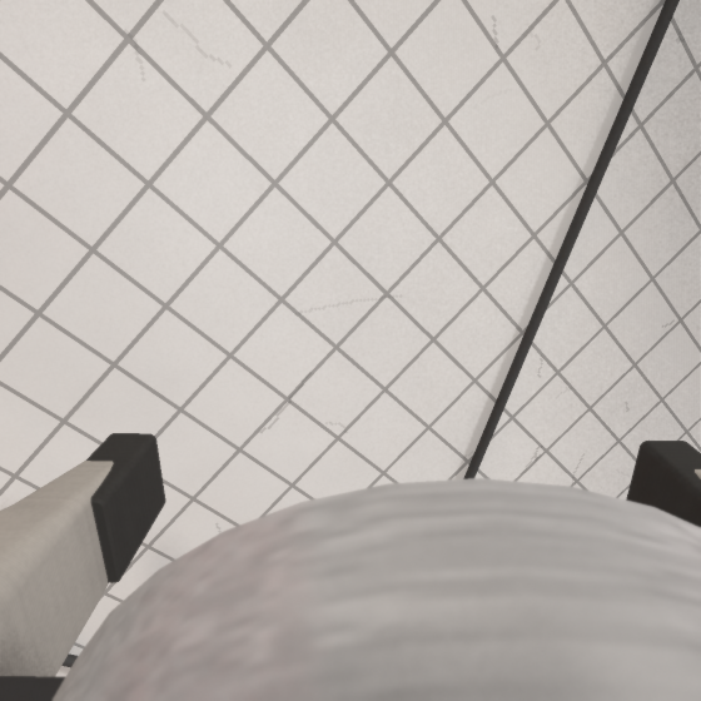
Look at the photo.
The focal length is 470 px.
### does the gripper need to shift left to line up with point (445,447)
nope

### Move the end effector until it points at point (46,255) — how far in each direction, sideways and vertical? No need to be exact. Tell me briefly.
The offset is 8 cm to the left and 5 cm up.

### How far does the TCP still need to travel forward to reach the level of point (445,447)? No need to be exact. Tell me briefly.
4 cm or so.

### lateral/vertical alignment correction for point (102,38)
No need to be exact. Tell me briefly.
6 cm to the left and 9 cm up to line up with point (102,38).

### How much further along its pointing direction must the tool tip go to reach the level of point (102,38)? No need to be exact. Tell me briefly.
Close to 2 cm.

